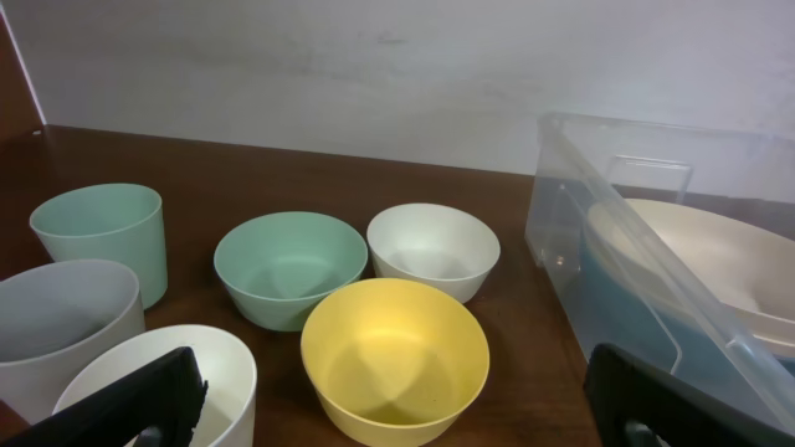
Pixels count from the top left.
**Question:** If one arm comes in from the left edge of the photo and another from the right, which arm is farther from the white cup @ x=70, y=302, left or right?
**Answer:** right

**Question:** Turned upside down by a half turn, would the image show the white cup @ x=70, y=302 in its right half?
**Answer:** yes

